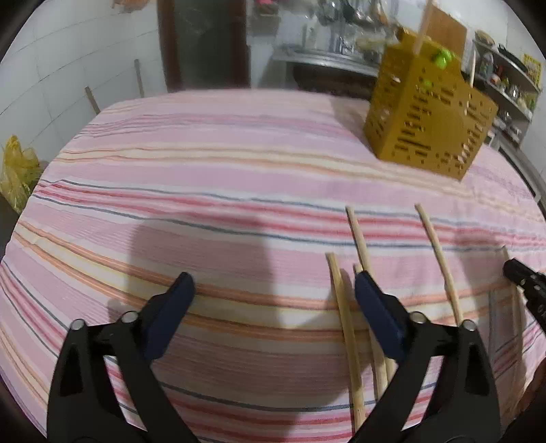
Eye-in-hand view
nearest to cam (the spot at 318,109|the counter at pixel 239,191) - The counter at pixel 239,191
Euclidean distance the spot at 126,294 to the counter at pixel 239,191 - 11.5 cm
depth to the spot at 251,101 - 27.8 cm
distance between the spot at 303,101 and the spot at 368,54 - 125.2 cm
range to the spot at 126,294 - 10.5 cm
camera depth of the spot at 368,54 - 96.0 cm
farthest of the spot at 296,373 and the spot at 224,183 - The spot at 224,183
